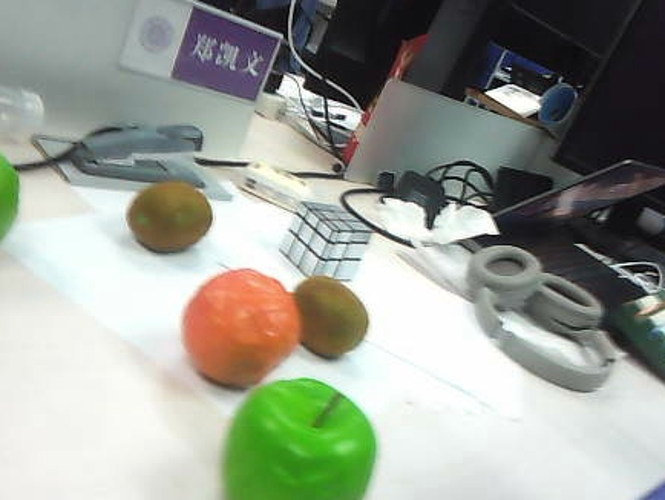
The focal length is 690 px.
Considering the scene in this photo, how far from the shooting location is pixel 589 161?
121.0 centimetres

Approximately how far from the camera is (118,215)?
24.73 inches

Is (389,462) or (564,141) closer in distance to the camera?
(389,462)

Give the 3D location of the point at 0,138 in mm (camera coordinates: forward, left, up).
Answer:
(665, 303, 101)

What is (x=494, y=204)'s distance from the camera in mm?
1187

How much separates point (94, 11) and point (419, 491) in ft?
1.749

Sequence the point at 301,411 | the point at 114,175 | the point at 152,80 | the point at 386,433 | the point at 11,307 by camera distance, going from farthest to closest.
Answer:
the point at 152,80 → the point at 114,175 → the point at 386,433 → the point at 11,307 → the point at 301,411

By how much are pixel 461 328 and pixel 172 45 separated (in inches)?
16.75

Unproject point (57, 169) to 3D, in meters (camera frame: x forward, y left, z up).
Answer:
(0.661, 0.251, 0.073)

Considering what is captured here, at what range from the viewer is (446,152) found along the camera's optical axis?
1.159m

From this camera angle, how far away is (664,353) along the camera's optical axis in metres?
0.835

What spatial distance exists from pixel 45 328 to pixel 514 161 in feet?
3.322

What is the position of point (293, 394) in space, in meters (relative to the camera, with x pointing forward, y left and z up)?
(0.368, 0.021, -0.077)

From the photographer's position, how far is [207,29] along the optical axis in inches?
30.13

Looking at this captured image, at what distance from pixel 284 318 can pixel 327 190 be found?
529 mm

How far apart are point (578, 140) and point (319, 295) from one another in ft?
2.580

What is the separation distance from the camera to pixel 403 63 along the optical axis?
110.7 centimetres

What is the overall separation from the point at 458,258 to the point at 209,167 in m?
0.339

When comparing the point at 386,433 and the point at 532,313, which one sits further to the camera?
the point at 532,313

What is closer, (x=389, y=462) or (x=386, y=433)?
(x=389, y=462)

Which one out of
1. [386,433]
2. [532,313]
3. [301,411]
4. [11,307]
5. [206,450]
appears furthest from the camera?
[532,313]

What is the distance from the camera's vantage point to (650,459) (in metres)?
0.633

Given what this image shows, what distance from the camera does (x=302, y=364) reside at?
530 millimetres
